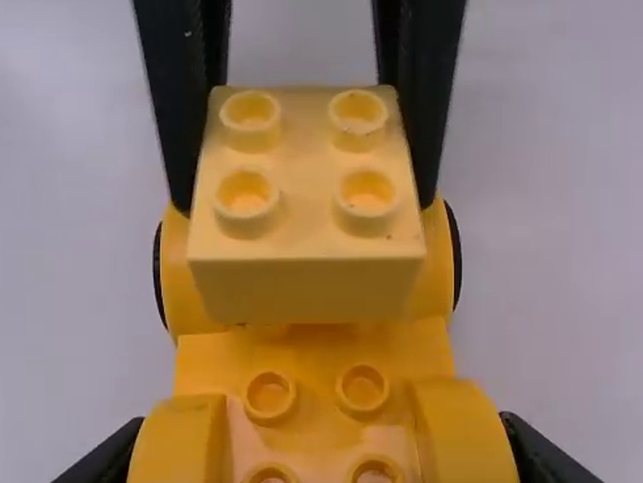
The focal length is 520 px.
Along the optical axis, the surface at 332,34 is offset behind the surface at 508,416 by 11 centimetres.
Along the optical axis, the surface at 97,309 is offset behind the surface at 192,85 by 5 centimetres.
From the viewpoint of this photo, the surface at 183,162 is 8 centimetres away.
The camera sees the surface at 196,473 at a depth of 7 centimetres.
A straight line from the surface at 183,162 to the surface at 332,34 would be 14 centimetres long.
